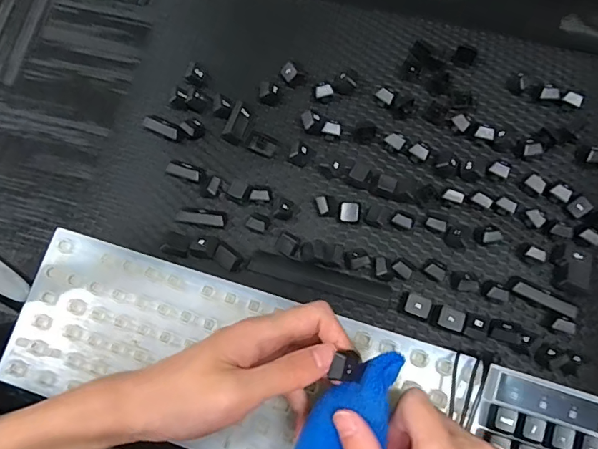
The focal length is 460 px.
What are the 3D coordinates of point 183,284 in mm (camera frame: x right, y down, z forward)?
(-91, 47, 350)

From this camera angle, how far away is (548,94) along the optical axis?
1.355ft

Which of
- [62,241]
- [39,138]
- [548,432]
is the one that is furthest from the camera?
[39,138]

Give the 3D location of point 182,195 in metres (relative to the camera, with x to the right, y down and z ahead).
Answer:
(-0.102, -0.024, 0.394)

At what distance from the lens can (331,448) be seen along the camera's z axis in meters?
0.266

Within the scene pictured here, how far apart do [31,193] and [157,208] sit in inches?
25.39

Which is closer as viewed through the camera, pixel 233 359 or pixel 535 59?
pixel 233 359

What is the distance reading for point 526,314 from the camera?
366mm

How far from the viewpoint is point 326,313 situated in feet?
0.892

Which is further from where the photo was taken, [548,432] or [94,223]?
[94,223]

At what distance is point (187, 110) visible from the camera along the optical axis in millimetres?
413

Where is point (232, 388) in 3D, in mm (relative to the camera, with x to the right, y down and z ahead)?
(-35, 87, 235)

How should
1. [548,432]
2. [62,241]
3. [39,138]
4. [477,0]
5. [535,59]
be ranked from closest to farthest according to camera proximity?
[548,432]
[62,241]
[535,59]
[39,138]
[477,0]

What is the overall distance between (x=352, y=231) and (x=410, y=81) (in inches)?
6.08

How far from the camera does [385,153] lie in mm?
407

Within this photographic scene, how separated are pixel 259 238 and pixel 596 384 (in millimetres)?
824

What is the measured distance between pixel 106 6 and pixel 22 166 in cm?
37.4

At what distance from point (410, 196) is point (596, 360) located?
0.752 m

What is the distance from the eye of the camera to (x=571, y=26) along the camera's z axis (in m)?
0.967

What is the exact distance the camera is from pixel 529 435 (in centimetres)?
30.7

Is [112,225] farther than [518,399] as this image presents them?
Yes

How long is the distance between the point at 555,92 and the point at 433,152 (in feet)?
0.377

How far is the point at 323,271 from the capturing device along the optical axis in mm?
374
